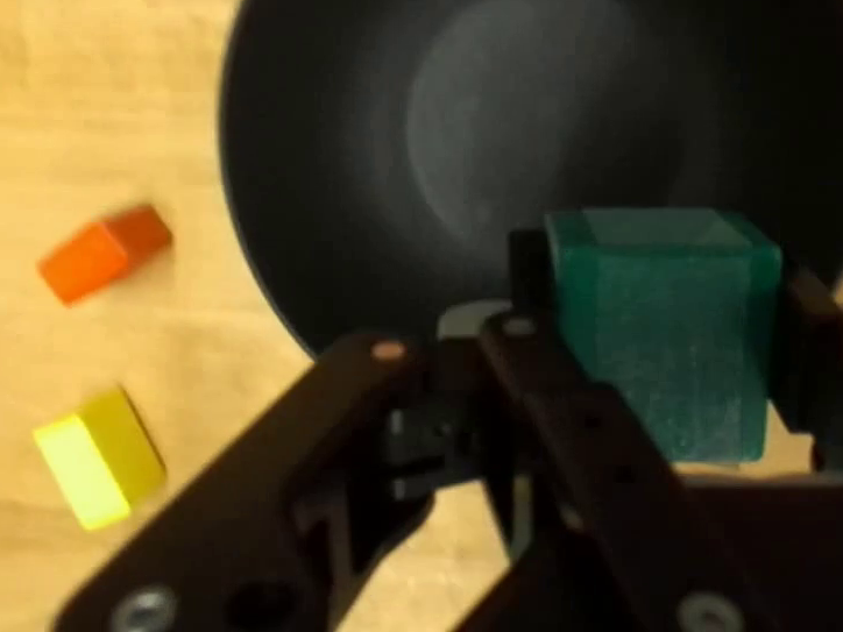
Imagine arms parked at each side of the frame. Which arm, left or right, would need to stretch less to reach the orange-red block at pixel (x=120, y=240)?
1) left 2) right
1
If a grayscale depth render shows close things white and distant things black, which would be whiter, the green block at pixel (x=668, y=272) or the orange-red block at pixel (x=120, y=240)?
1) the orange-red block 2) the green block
2
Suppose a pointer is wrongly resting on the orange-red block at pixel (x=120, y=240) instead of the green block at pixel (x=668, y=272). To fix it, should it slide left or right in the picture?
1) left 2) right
2
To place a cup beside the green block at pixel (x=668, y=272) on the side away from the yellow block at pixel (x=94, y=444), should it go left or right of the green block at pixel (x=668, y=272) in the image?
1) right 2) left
1
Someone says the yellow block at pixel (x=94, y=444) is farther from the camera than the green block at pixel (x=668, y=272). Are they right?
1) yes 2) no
1
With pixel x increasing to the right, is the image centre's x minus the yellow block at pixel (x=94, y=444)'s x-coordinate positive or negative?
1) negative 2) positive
2
